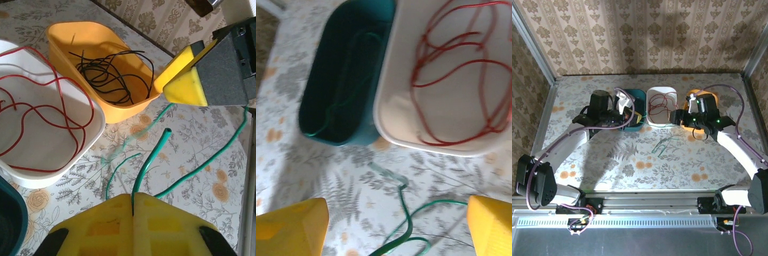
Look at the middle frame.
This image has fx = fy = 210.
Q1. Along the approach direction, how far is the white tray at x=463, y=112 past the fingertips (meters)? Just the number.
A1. 0.177

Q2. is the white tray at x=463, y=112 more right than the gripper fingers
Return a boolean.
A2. True

